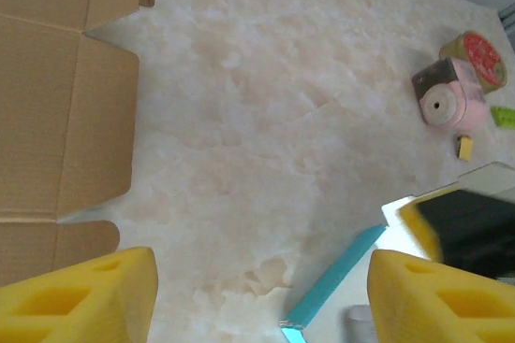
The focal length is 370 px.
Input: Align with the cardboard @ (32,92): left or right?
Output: Left.
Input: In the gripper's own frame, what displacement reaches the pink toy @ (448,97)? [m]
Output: 0.225 m to the right, then 0.084 m down, then 0.349 m forward.
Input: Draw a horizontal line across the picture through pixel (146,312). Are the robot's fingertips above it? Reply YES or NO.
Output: YES.
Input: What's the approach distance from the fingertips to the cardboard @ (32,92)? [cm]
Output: 18.2 cm.
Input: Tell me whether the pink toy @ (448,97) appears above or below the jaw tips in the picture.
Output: Above.
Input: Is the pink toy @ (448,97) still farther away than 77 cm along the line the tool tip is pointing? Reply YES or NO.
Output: NO.
